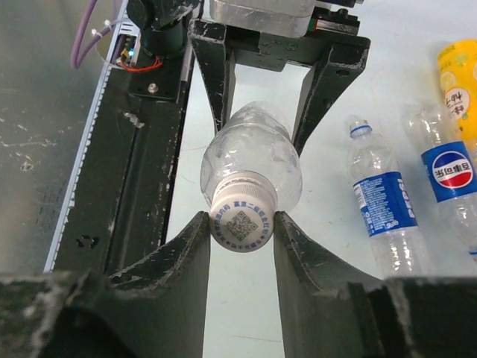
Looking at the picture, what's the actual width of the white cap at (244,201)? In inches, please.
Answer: 1.1 inches.
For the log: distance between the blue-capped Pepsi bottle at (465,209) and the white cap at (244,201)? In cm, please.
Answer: 42.8 centimetres.
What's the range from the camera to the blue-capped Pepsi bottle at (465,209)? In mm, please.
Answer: 437 millimetres.
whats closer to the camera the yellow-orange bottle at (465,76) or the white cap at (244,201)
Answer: The white cap.
